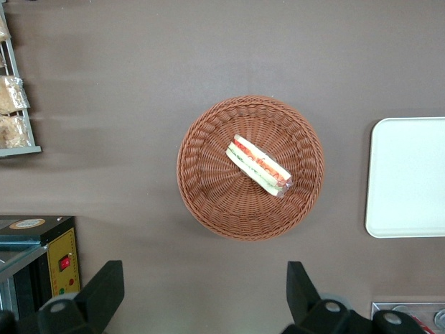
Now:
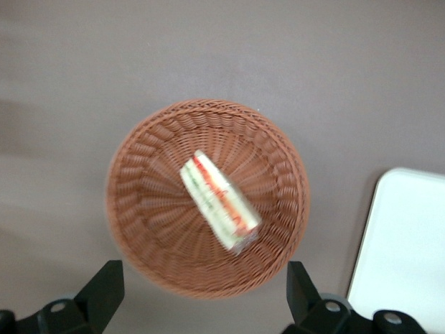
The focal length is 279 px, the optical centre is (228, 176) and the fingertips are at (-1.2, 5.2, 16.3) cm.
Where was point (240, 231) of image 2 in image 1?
[280, 182]
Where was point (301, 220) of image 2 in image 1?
[319, 170]
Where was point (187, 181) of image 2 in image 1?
[233, 158]
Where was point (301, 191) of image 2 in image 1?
[315, 149]
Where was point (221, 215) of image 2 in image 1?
[264, 175]
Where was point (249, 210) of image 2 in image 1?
[282, 168]
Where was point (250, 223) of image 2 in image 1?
[285, 176]
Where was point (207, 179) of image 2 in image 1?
[248, 153]
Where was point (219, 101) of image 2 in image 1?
[245, 97]
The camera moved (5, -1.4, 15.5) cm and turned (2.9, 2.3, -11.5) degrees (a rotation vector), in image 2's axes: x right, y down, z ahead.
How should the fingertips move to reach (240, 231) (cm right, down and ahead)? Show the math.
Same point in image 1: (280, 182)
Lens distortion: small
Corrected for the turn = (280, 182) rotated by (-2.9, -2.3, 11.5) degrees = (265, 205)
Parallax in y = 205 − 231 = -26 px
Pixels from centre = 205 − 176 = 29 px
Depth = (focal length × move down − pixels from centre × move ahead) / parallax = (279 × (-1.4) − 29 × 15.5) / (-26) = (-390.6 − 449.5) / (-26) = -840.1 / (-26) = 32.3 cm
Right of the camera = (x − centre x) × depth / focal length = (240 − 228) × 32.3 / 279 = 1.4 cm
Down from the camera = (y − centre y) × depth / focal length = (231 − 176) × 32.3 / 279 = 6.4 cm
Offset = (right, down, depth) − fingertips = (1.4, 6.4, 32.3) − (-1.2, 5.2, 16.3) = (2.6, 1.2, 16.0) cm
Is that point where the fingertips would close? no
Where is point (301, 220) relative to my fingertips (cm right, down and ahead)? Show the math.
Same point in image 1: (319, 170)
Lens distortion: small
Corrected for the turn = (319, 170) rotated by (-2.9, -2.3, 11.5) degrees = (305, 201)
Parallax in y = 201 − 220 = -19 px
Pixels from centre = 201 − 176 = 25 px
Depth = (focal length × move down − pixels from centre × move ahead) / parallax = (279 × (-1.4) − 25 × 15.5) / (-19) = (-390.6 − 387.5) / (-19) = -778.1 / (-19) = 41.0 cm
Right of the camera = (x − centre x) × depth / focal length = (301 − 228) × 41.0 / 279 = 10.7 cm
Down from the camera = (y − centre y) × depth / focal length = (220 − 176) × 41.0 / 279 = 6.5 cm
Offset = (right, down, depth) − fingertips = (10.7, 6.5, 41.0) − (-1.2, 5.2, 16.3) = (11.9, 1.3, 24.7) cm
Is that point where the fingertips would close? no
